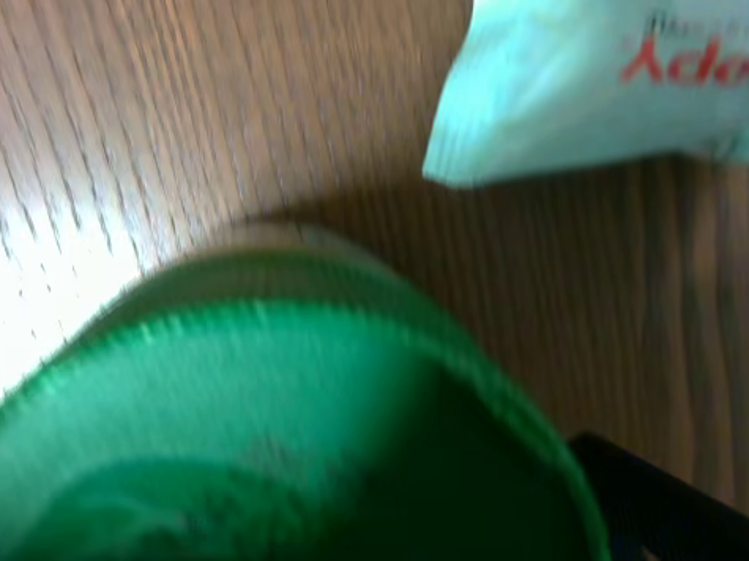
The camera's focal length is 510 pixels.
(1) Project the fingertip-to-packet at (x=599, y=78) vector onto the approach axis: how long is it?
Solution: 1.9 centimetres
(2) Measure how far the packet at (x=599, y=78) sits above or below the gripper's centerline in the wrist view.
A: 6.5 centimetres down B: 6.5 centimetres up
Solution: B: 6.5 centimetres up
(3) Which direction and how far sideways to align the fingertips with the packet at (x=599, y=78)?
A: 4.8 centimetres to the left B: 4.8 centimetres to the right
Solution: B: 4.8 centimetres to the right
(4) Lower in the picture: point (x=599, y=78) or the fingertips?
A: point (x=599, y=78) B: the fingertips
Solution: B: the fingertips
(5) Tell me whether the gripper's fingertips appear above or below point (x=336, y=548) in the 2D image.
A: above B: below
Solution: A: above
